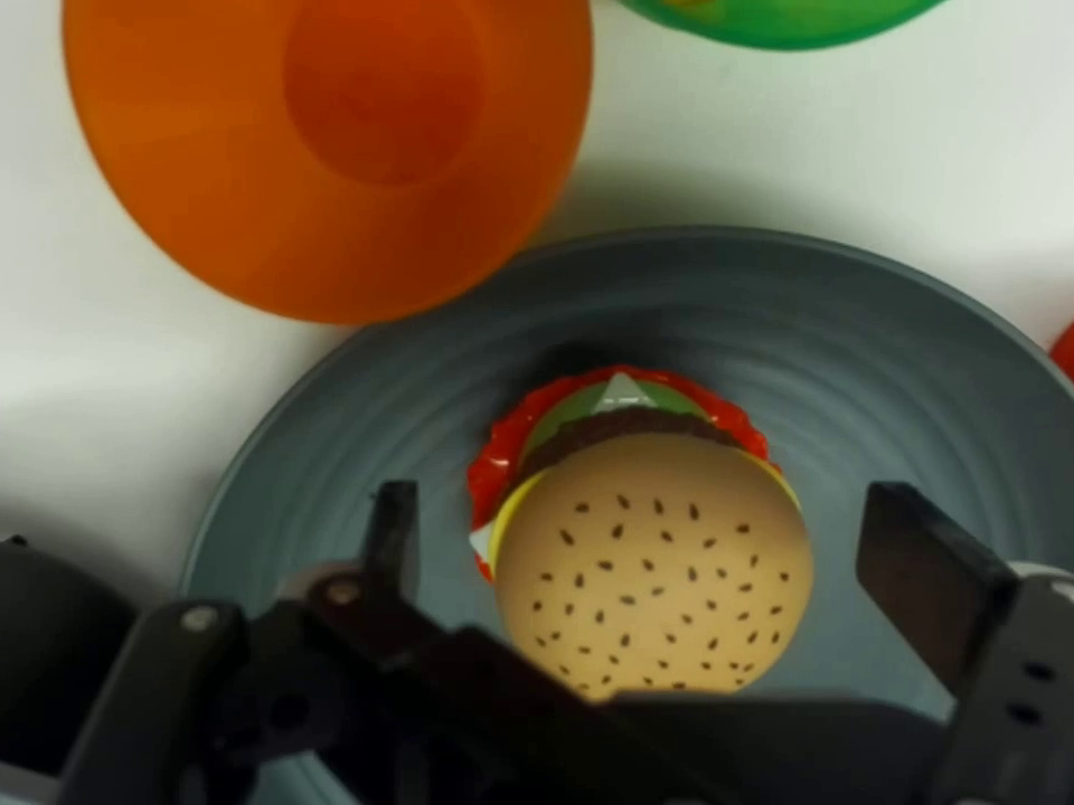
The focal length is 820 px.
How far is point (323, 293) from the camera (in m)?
0.141
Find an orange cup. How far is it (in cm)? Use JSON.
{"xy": [206, 202], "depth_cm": 14.6}
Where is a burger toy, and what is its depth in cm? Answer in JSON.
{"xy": [653, 570], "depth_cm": 16.1}
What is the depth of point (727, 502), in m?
0.162
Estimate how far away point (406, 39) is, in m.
0.190
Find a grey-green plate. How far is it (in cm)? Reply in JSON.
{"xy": [921, 369], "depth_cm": 20.3}
